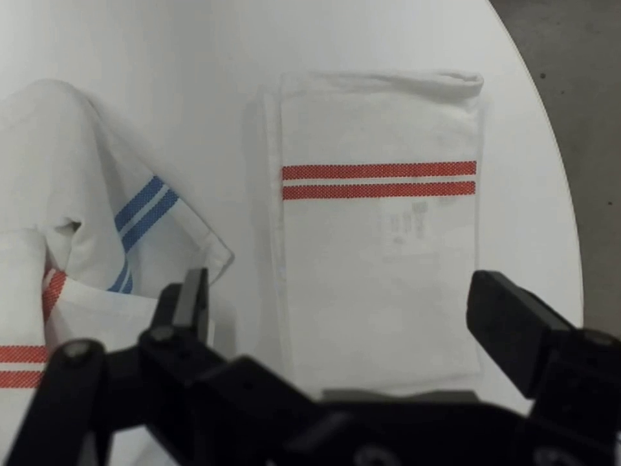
[request] Does the width of the towel at column 374, row 134 exceed 9 inches? Return JSON.
[reply] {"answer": false}
[request] Compute the depth of the towel at column 374, row 134 in camera coordinates. In inches, please. No need to be exact. Return JSON.
[reply] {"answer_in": 14}
[request] how long the towel at column 374, row 134 in real life
In inches, please. No need to be exact. Return JSON.
[reply] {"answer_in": 10}
